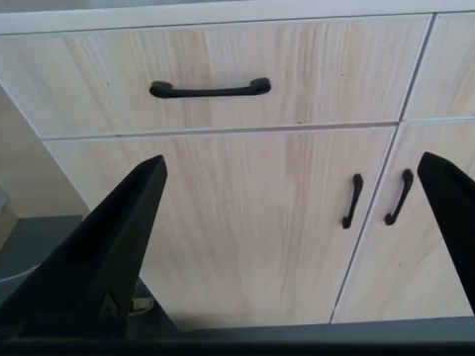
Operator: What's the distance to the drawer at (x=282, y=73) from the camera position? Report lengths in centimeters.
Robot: Approximately 36.8 cm.
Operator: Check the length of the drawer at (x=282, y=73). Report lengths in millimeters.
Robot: 464 mm.
